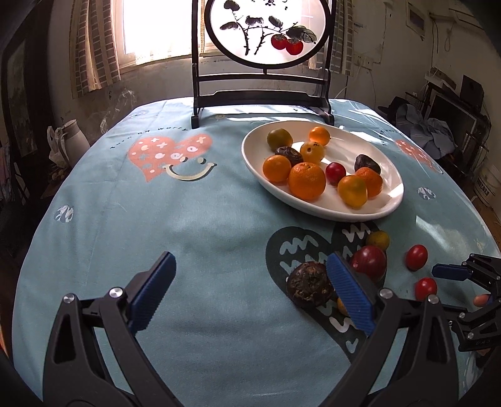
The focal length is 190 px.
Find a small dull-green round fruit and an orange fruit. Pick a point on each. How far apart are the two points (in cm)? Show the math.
Small dull-green round fruit: pixel (279, 137), depth ≈ 29.0 cm
Orange fruit: pixel (307, 177), depth ≈ 20.8 cm
Gap in the image plane ≈ 7.4 cm
Depth gap = 29.0 − 20.8 = 8.2 cm
Total distance = √(gap in the image plane² + depth gap²) = √(7.4² + 8.2²) = 11.0 cm
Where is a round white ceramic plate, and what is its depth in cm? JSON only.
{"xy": [343, 147], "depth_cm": 33.8}
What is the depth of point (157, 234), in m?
0.188
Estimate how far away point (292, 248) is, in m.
0.186
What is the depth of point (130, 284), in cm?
7.2
